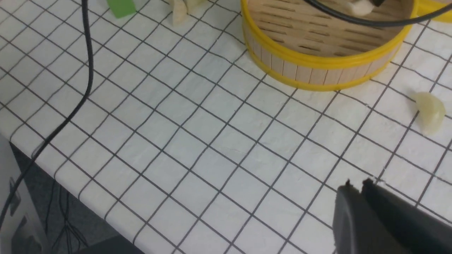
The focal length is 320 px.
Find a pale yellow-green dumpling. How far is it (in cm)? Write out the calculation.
Pixel: (430, 106)
Opposite edges: (426, 92), (436, 131)
Size in pixels = sqrt((436 - 426)**2 + (131 - 92)**2) = 40 px
Physical size ~ 5.0 cm
Depth = focal length * physical size / size in pixels = 320 * 5.0 / 40 = 40.0 cm
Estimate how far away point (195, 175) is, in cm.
40.4
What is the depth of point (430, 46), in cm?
44.5
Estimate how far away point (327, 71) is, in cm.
39.2
